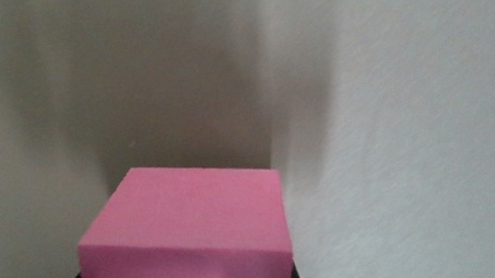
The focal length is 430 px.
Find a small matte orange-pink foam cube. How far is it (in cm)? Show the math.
Pixel: (187, 251)
Edges: (82, 274), (290, 274)
Size in the image = 290 - 82 = 208 px
Actual size ≈ 5.8 cm
Depth = focal length · actual size / size in the image = 430 · 5.8 / 208 = 12.0 cm
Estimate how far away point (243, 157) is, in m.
0.180
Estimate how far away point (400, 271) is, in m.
0.184
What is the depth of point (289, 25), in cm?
16.6
